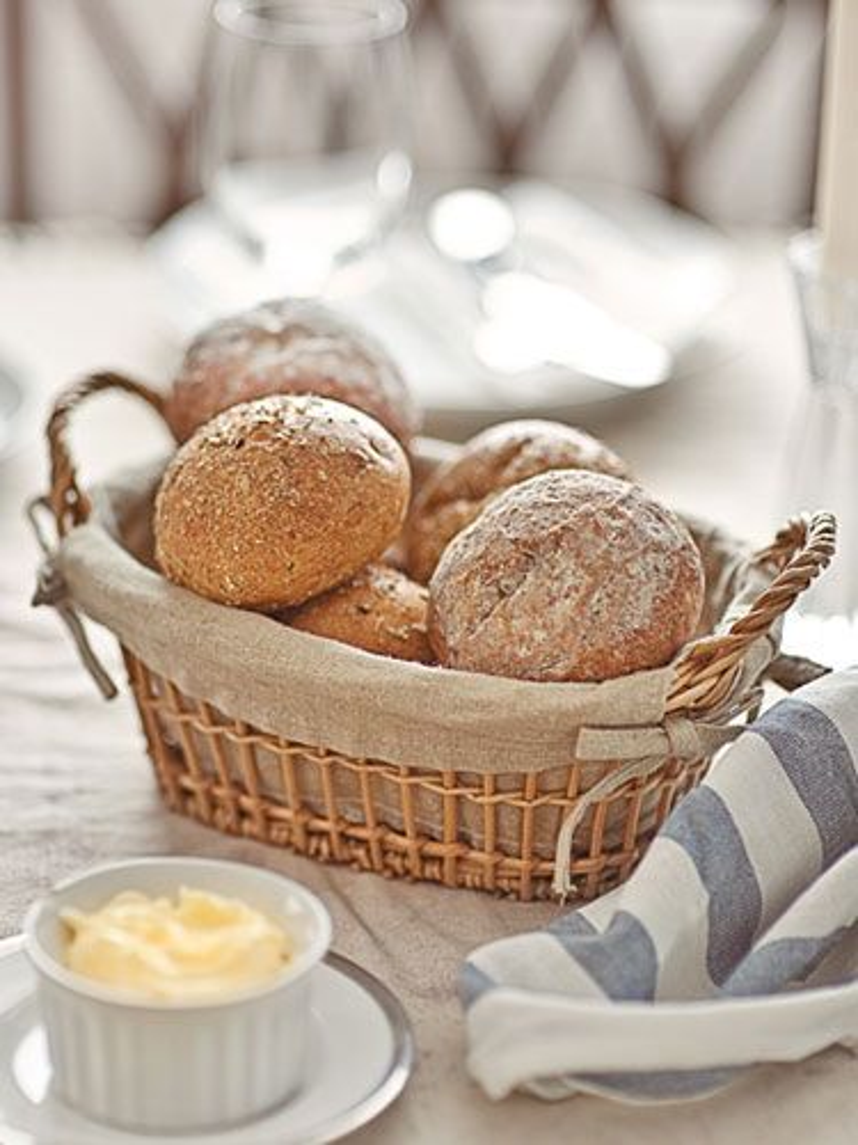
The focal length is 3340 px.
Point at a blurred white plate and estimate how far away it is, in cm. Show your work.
Position in the image: (445, 294)
Opposite edges: (170, 298), (728, 285)
Span in pixels = √((728 - 170)² + (298 - 285)²) = 558 px
True span ≈ 28.4 cm
Distance from the camera = focal length · true span / span in pixels = 3340 · 28.4 / 558 = 170.0 cm
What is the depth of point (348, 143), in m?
1.570
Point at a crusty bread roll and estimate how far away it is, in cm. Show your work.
Position in the image: (566, 582)
Opposite edges: (431, 605), (698, 559)
Span in pixels = √((698 - 431)² + (605 - 559)²) = 271 px
True span ≈ 9.0 cm
Distance from the camera = focal length · true span / span in pixels = 3340 · 9.0 / 271 = 110.9 cm
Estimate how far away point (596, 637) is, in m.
1.093
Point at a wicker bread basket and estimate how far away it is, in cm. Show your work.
Position in the image: (429, 793)
Opposite edges: (106, 690), (703, 766)
Span in pixels = √((703 - 106)² + (766 - 690)²) = 602 px
True span ≈ 20.5 cm
Distance from the camera = focal length · true span / span in pixels = 3340 · 20.5 / 602 = 113.7 cm
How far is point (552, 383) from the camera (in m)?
1.569
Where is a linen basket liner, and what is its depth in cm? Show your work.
Position in the image: (399, 690)
Opposite edges: (69, 594), (708, 752)
Span in pixels = √((708 - 69)² + (752 - 594)²) = 658 px
True span ≈ 21.7 cm
Distance from the camera = focal length · true span / span in pixels = 3340 · 21.7 / 658 = 110.1 cm
